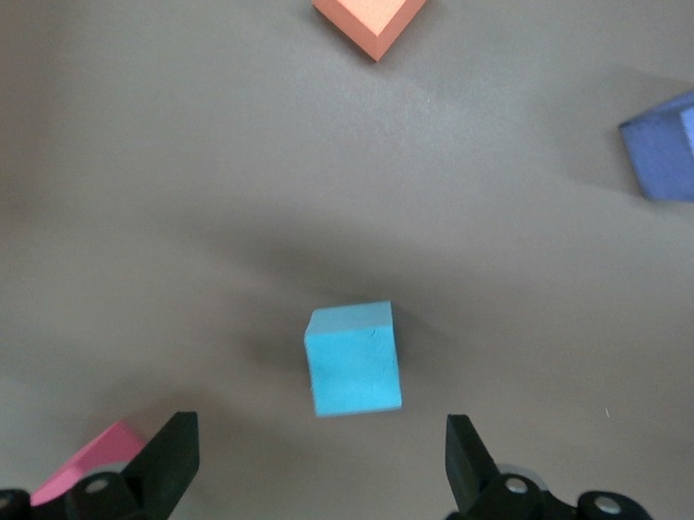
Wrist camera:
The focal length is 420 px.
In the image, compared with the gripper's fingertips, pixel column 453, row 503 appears lower.
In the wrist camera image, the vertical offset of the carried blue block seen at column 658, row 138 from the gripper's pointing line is 13.4 cm up.
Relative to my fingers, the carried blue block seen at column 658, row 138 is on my right.
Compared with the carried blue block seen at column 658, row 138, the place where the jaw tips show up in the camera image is lower.
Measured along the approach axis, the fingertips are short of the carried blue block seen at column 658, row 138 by 11.3 cm.
